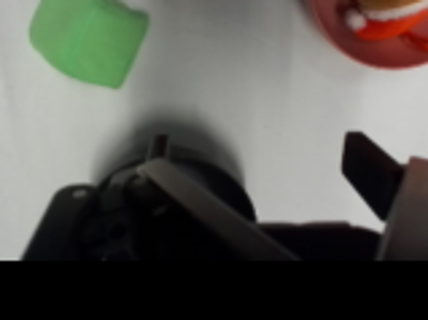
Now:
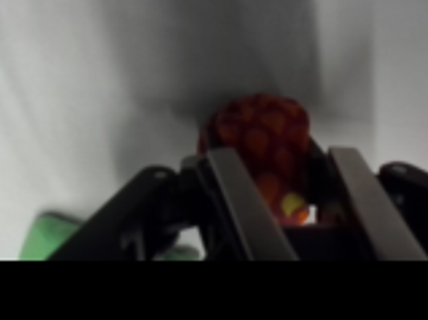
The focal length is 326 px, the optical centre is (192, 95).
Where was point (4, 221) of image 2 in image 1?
out of view
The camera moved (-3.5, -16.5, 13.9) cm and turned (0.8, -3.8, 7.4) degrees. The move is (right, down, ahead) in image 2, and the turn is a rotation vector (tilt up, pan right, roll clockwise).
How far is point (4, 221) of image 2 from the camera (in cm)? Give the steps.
Same point in image 1: out of view, so can't triangulate
Depth ≈ 18.2 cm
